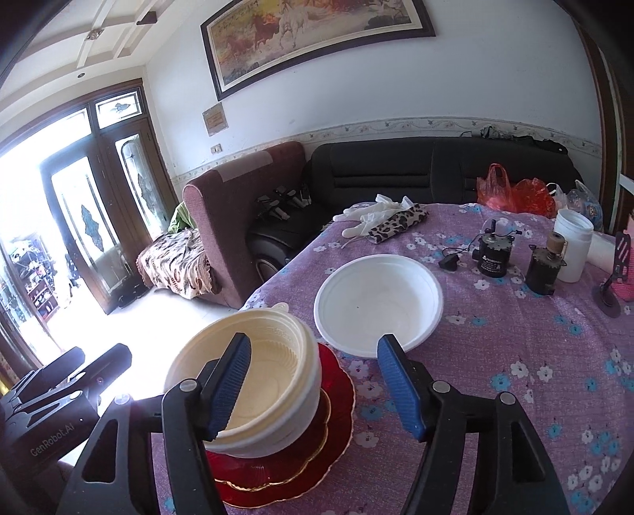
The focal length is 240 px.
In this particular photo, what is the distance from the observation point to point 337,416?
191 mm

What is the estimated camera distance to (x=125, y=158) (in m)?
2.068

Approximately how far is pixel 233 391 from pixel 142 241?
321.3 cm

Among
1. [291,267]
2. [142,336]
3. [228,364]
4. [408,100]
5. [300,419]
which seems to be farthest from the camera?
[142,336]

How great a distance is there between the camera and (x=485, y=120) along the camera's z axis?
101.5 cm

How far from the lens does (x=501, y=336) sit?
23.3 centimetres

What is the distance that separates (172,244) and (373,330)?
2273 mm

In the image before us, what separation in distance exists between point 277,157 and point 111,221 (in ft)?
7.215

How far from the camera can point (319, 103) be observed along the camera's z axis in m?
1.478

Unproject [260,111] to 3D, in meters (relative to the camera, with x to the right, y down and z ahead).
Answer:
(-0.454, -1.382, 1.714)

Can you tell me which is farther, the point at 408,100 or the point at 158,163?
the point at 158,163

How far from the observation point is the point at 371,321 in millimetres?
314

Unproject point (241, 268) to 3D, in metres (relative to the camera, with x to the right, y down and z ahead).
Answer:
(-0.437, -0.028, 1.443)

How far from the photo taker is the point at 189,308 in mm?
1825

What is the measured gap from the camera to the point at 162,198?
2.666 m

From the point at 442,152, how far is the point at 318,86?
1.003m

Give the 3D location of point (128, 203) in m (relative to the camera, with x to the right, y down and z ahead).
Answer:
(-2.218, -0.847, 2.226)

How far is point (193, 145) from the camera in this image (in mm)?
2282

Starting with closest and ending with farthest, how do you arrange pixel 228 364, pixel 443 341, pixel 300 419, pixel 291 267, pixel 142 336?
1. pixel 228 364
2. pixel 300 419
3. pixel 443 341
4. pixel 291 267
5. pixel 142 336

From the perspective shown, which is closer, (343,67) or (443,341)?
(443,341)

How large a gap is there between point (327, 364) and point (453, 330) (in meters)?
0.170

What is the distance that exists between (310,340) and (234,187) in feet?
4.144

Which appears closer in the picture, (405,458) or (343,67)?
(405,458)
